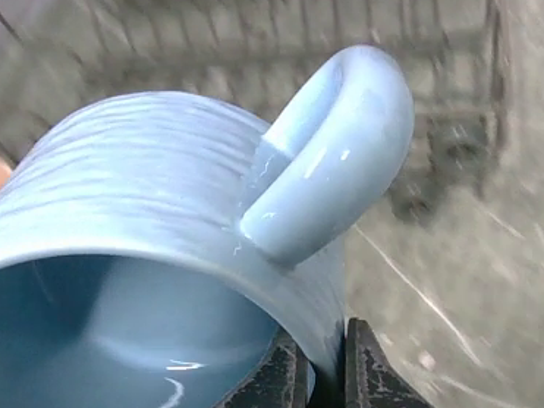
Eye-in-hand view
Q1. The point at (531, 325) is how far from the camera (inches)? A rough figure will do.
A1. About 13 in.

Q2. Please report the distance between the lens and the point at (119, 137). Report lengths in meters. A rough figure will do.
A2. About 0.13 m.

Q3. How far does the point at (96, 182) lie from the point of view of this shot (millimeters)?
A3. About 115 mm.

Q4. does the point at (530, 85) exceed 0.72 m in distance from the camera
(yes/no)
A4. No.

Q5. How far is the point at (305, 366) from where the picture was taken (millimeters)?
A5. About 104 mm.

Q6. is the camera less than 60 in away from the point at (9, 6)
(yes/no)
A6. Yes.

